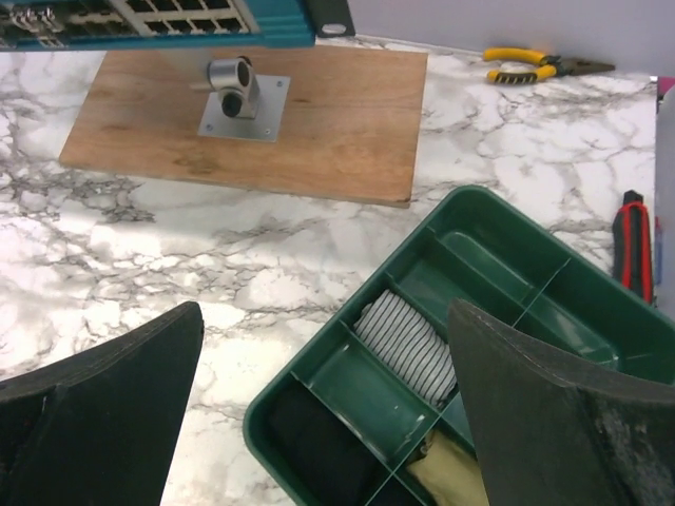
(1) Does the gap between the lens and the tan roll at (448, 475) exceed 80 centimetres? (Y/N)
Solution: N.
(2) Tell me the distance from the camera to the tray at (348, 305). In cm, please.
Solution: 36.0 centimetres.
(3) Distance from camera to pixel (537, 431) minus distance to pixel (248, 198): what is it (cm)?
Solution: -41.2 centimetres.
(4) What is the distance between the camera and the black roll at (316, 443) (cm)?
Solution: 34.2 centimetres.
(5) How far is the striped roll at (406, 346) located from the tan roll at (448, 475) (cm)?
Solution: 10.9 centimetres.
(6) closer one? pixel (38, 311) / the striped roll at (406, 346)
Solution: The striped roll at (406, 346).
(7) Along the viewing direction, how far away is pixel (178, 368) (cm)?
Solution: 12.4 centimetres.
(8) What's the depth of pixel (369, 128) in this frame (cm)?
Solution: 50.3 centimetres.
